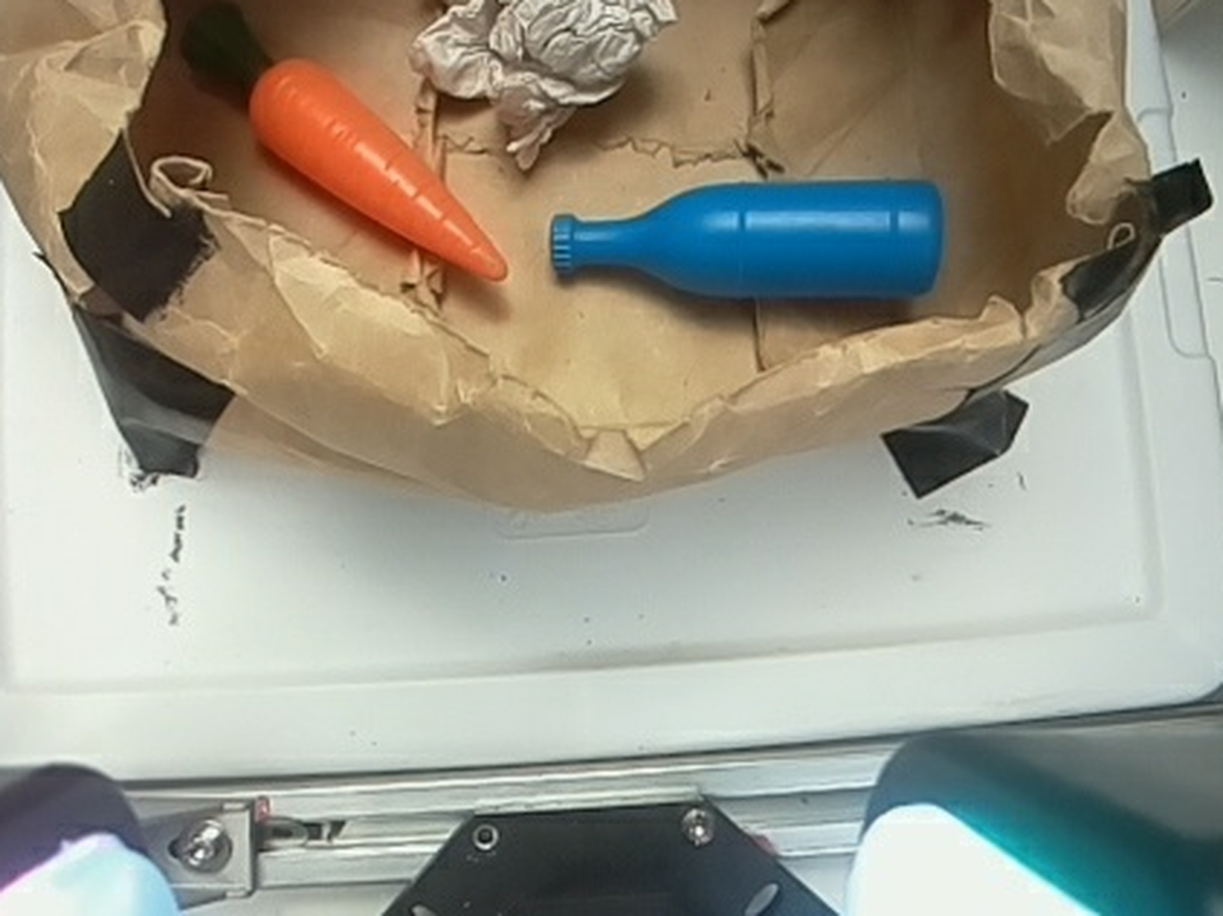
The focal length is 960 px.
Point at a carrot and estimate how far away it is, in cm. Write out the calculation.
Location: (366, 166)
Edges: (316, 184), (375, 117)
Apparent span = √((375 − 316)² + (184 − 117)²) = 89 px
Physical span ≈ 2.6 cm
Depth = focal length × physical span / apparent span = 960 × 2.6 / 89 = 28.0 cm
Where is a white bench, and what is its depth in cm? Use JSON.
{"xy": [549, 624], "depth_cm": 28.6}
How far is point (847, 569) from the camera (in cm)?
28.5
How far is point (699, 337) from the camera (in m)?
0.293
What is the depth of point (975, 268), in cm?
27.8
